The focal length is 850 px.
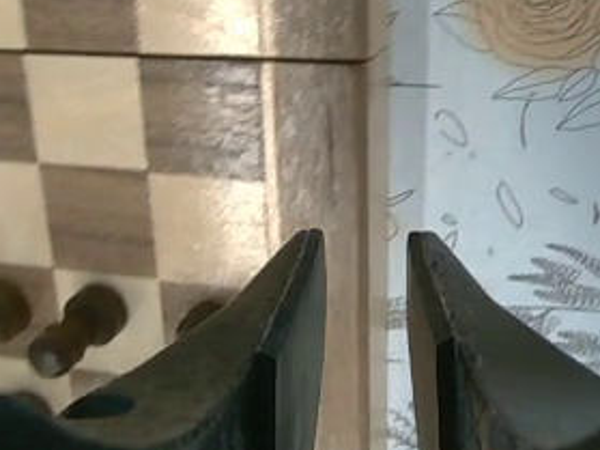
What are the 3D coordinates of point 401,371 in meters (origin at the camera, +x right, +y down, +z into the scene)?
(0.028, 0.040, 0.238)

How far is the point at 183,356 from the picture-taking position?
9.3 cm

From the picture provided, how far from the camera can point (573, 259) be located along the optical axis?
0.213 meters

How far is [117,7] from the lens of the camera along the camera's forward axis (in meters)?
0.198

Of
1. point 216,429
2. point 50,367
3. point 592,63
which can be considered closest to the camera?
point 216,429

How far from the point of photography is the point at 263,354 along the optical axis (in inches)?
3.72

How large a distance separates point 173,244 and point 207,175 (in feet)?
0.072

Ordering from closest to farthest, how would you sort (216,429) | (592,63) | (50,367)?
(216,429) < (592,63) < (50,367)

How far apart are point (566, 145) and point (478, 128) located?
22 mm

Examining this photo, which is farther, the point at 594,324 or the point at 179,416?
the point at 594,324

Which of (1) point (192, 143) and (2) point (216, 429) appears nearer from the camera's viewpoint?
(2) point (216, 429)

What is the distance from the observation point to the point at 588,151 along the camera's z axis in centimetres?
20.2

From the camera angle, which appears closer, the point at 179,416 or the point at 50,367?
the point at 179,416

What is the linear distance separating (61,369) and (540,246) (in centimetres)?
12.4

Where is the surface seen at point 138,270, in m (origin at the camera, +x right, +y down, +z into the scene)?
(-0.041, 0.011, 0.224)

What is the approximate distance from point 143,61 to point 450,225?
88 millimetres

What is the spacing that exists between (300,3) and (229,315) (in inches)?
3.88

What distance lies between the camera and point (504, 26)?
0.645 ft

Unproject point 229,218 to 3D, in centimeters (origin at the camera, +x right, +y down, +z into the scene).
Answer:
(-1.7, -0.2, 21.0)

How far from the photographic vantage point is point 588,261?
0.697ft

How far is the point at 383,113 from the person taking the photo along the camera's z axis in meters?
0.207

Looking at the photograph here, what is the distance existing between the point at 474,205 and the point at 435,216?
11 mm

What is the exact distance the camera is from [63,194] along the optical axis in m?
0.222
